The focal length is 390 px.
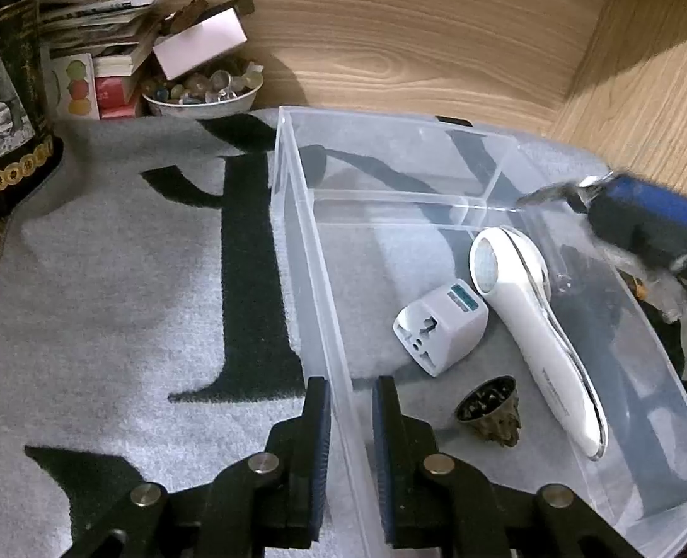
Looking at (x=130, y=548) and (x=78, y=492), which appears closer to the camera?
(x=130, y=548)

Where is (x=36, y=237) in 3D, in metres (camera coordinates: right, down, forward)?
(-0.196, -0.028, 0.188)

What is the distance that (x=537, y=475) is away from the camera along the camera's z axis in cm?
15.9

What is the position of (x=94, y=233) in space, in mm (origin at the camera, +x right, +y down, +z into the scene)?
(-155, -29, 205)

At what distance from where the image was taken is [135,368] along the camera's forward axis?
16.2 cm

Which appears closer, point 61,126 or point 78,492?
point 78,492

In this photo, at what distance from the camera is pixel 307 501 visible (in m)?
0.067

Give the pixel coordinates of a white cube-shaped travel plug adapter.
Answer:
(439,329)

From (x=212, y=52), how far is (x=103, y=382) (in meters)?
0.253

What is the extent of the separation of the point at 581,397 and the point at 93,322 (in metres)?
0.255

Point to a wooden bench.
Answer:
(417, 30)

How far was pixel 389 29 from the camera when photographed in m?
0.346

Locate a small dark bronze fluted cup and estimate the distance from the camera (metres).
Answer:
(490, 410), 0.169 metres

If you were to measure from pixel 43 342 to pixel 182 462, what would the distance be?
0.333ft

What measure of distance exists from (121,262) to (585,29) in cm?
57.6

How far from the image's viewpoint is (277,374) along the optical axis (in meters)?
0.178

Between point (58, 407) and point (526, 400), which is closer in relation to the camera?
point (58, 407)

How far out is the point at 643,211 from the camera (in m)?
0.097

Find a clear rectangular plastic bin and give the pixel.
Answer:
(316, 288)

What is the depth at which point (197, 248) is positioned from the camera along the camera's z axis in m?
0.218

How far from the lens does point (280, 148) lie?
19.6 cm
